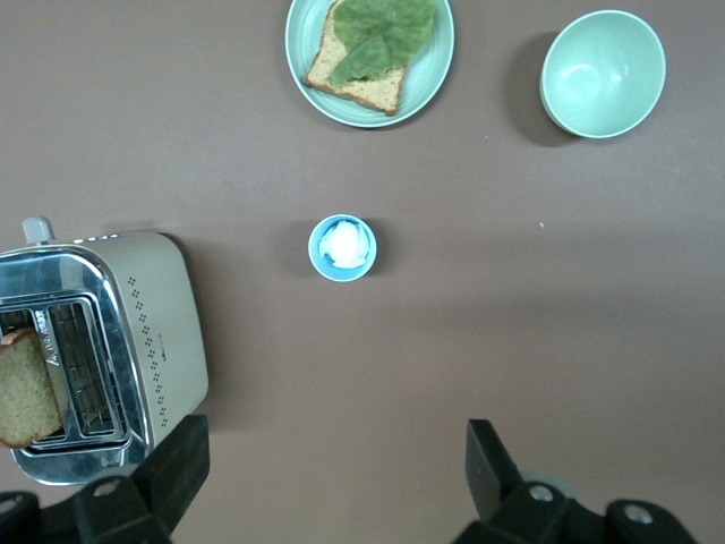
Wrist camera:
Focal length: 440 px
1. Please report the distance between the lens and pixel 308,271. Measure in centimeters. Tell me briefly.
The distance between the lens and pixel 308,271 is 59.0 centimeters.
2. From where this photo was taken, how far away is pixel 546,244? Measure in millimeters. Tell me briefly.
Measured from the camera, pixel 546,244 is 574 millimeters away.
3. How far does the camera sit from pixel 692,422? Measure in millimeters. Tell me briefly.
Pixel 692,422 sits 610 millimeters from the camera.
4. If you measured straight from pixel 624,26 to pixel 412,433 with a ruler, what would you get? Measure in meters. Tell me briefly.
The vector from pixel 624,26 to pixel 412,433 has a length of 0.566 meters.
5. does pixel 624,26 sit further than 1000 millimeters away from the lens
No.
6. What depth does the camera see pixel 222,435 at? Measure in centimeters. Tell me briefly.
The distance from the camera to pixel 222,435 is 63.5 centimeters.
